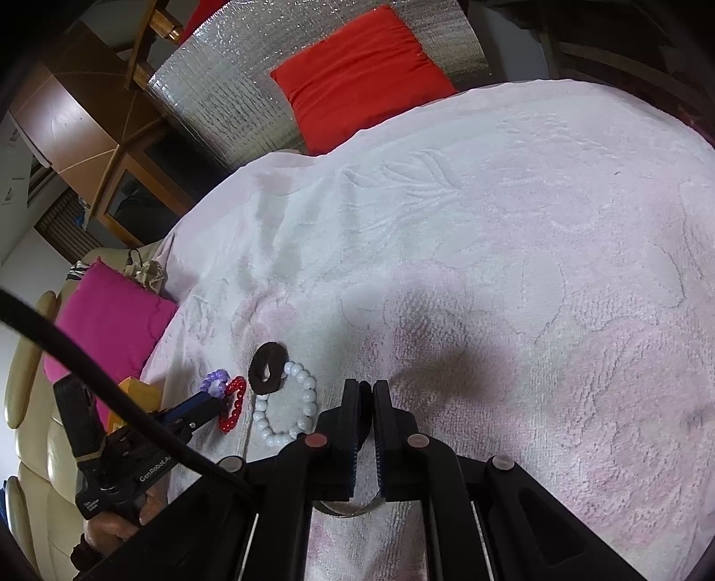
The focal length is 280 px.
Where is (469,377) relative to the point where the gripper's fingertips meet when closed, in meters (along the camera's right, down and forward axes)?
(0.054, -0.005, 0.002)

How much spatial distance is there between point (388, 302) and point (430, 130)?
28.1 centimetres

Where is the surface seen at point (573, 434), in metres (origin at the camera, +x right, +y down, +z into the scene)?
(0.096, 0.054, 0.089)

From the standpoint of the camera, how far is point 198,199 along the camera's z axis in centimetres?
78.3

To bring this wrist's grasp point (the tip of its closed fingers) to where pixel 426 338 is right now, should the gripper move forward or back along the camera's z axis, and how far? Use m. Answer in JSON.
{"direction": "forward", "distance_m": 0.025}

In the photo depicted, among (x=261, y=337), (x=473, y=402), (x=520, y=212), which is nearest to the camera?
(x=473, y=402)

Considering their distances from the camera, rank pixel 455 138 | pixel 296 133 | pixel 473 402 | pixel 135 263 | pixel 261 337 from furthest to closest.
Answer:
1. pixel 296 133
2. pixel 135 263
3. pixel 455 138
4. pixel 261 337
5. pixel 473 402

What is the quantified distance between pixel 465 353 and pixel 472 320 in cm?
2.0

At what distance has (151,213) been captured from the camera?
0.741 metres

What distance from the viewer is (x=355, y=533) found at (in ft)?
0.374

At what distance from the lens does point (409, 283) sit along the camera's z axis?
0.178 metres

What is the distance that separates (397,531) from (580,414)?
0.105 metres

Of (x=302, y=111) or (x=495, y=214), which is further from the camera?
(x=302, y=111)

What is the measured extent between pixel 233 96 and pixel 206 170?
306 millimetres

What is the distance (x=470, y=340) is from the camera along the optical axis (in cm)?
14.1

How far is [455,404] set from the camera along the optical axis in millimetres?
128

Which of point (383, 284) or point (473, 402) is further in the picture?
point (383, 284)

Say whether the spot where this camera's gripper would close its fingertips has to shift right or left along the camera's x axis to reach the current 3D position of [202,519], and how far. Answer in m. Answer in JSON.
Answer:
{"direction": "left", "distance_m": 0.042}

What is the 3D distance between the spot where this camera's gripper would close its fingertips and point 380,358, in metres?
0.038

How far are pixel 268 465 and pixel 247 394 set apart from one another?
157 mm

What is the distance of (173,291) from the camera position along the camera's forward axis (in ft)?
1.900

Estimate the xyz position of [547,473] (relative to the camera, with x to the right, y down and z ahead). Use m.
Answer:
(0.083, 0.071, 0.087)

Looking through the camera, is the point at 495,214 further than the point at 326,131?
No

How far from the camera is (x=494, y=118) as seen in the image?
24.8 centimetres

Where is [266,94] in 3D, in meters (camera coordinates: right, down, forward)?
(-0.308, -0.711, 0.630)

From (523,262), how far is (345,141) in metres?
0.558

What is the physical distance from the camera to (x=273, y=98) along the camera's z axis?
2.119ft
